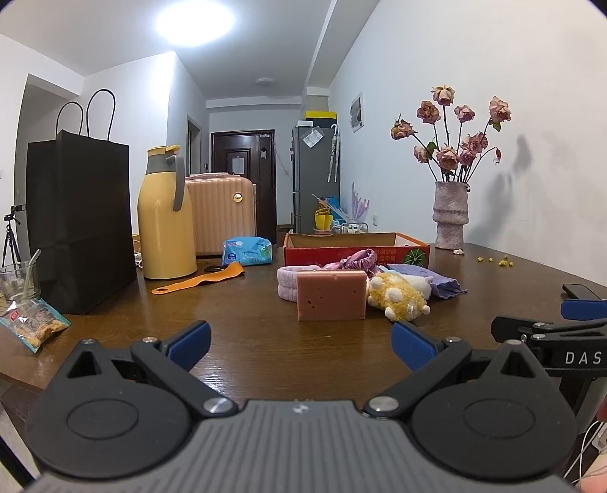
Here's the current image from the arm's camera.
Between the orange strap seen at (201, 280) and point (267, 267), the more distant from the lens is point (267, 267).
Measured from the camera, the yellow thermos seen at (164, 215) is 57.7 cm away.
From the viewpoint of this photo, the blue packet seen at (246, 250) is 73.2 cm away.
Along the camera's viewing axis, the yellow plush toy seen at (396, 297) is 37.5 cm out.
The estimated distance from the orange strap seen at (201, 280) to the purple cloth seen at (441, 282) is 48.5 cm.
Measured from the camera, the black paper bag seen at (80, 220) is 39.2 cm away.
The distance from the camera to the purple cloth seen at (441, 282) is 45.4 cm.
From where the picture was taken, point (313, 410) is about 5.7 cm away.
